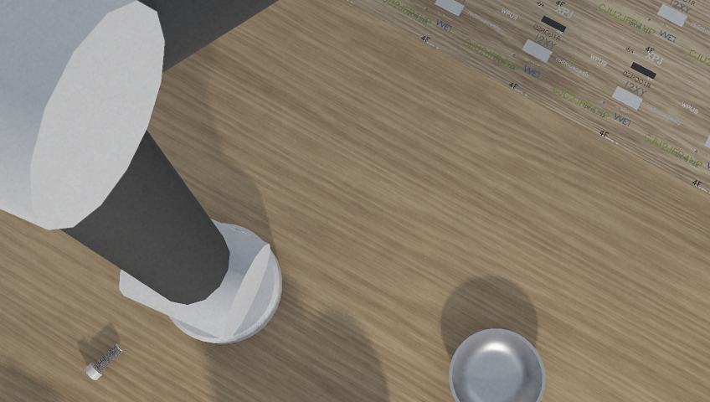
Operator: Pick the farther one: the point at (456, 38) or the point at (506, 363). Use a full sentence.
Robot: Measured from the camera, the farther of the point at (456, 38) and the point at (506, 363) is the point at (456, 38).
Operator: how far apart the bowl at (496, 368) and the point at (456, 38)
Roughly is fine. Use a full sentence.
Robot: Measured point to point, the bowl at (496, 368) and the point at (456, 38) are 36 in apart.
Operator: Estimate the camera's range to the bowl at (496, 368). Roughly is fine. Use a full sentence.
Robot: From the lens, the bowl at (496, 368) is about 32 in away.
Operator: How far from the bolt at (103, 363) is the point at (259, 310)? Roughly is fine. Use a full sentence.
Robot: Taking depth into account, the point at (259, 310) and the bolt at (103, 363) are 6 in apart.
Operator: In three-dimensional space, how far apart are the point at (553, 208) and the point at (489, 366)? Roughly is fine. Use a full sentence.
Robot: The Euclidean distance from the point at (553, 208) to the point at (489, 366) measures 7 in.
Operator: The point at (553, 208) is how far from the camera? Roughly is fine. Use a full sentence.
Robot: From the viewpoint of this photo, the point at (553, 208) is 33 in away.
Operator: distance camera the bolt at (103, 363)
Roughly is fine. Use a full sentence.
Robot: The estimated depth of the bolt at (103, 363) from the camera is 32 in.
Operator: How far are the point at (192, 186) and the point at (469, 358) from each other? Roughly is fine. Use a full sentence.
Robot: The estimated distance from the point at (469, 358) to the point at (192, 186) is 12 in.
